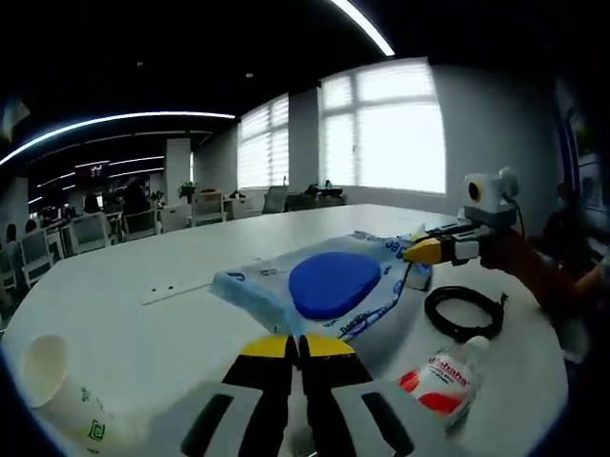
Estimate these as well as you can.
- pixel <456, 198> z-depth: 159.0 centimeters.
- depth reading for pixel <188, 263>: 40.7 centimeters.
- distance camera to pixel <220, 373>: 14.7 centimeters.
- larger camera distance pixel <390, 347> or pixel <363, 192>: Pixel <363, 192>.
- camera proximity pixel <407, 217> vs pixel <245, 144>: Pixel <407, 217>.
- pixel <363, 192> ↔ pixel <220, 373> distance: 247.9 centimeters.
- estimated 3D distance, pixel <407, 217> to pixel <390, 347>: 106.8 centimeters.
